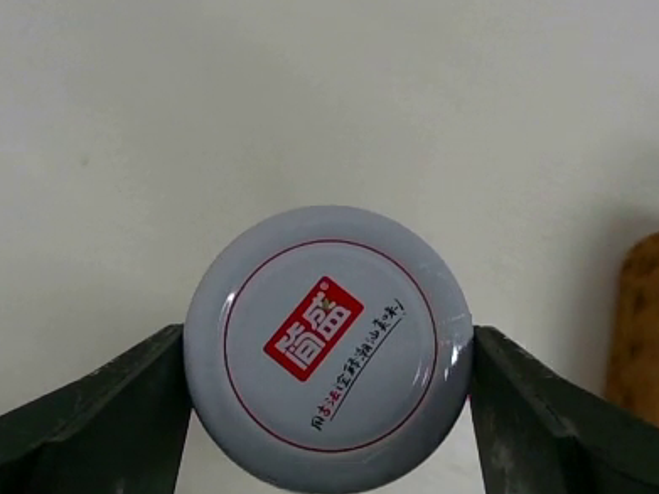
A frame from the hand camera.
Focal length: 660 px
distance camera to the point at <422, 454> (centimetres): 12.9
viewer distance to the point at <230, 32> (centimetres): 34.3
depth reading for the point at <115, 268> (centimetres): 30.2
camera-to-point at <295, 147> distance (centimetres): 32.7
camera-to-point at <649, 100> distance (centimetres): 35.1
estimated depth of the point at <4, 64> (centimetres): 32.9
the point at <0, 390> distance to camera (centimetres): 28.2
dist the point at <230, 32> to the point at <4, 64> (centimetres): 11.1
